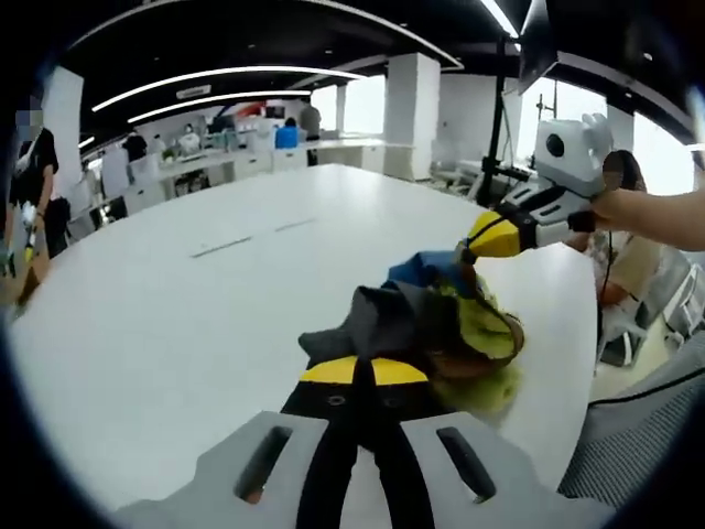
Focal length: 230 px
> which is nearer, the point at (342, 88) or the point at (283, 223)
The point at (283, 223) sits closer.
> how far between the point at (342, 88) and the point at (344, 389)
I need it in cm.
About 633.9 centimeters.
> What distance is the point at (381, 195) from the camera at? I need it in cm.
65.0 centimeters from the camera.
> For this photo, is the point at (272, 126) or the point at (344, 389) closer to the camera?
Closer: the point at (344, 389)
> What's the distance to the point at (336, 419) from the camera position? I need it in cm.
I'd say 6.6 centimeters.
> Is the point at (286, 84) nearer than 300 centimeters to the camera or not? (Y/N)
N
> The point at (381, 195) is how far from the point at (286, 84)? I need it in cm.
I get 626.7 centimeters.
